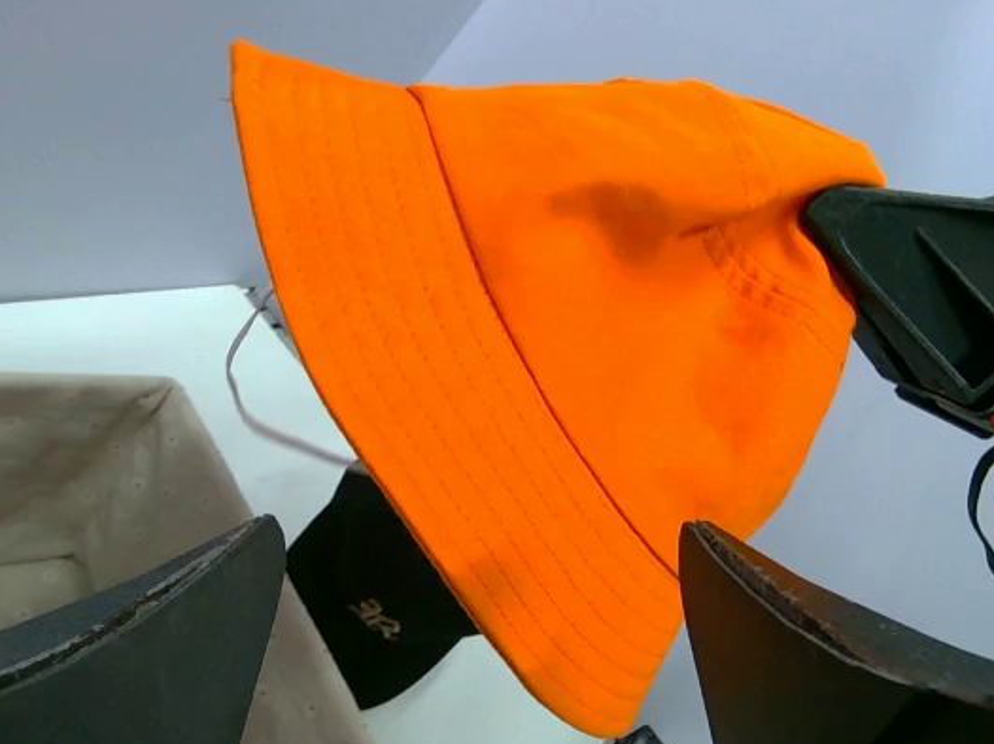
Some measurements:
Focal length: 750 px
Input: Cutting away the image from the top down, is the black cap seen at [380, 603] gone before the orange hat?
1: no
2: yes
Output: 1
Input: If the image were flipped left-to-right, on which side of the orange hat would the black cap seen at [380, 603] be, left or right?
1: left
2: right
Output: 2
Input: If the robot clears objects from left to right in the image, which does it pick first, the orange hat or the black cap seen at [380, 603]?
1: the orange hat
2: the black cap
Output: 2
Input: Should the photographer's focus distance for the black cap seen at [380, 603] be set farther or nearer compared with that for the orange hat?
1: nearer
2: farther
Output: 2
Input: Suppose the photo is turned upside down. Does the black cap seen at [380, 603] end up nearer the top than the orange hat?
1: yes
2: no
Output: 1
